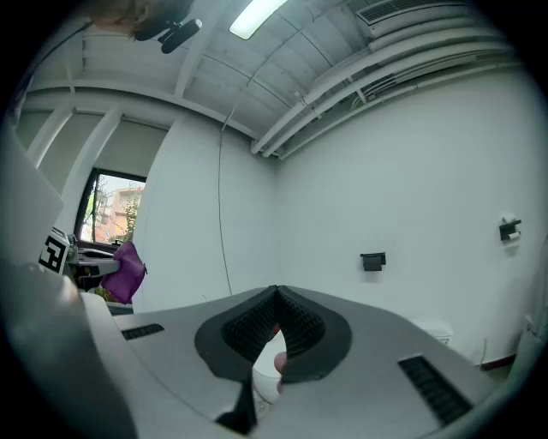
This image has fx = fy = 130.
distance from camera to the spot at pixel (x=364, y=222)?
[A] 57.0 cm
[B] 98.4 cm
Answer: [B]
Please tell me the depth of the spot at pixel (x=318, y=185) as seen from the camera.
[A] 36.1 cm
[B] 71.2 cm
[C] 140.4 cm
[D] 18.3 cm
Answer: [C]
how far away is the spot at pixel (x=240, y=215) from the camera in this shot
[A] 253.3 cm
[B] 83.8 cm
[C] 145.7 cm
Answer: [C]
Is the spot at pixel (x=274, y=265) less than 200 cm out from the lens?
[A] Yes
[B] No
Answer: [A]
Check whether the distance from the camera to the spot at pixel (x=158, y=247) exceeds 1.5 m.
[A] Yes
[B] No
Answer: [B]
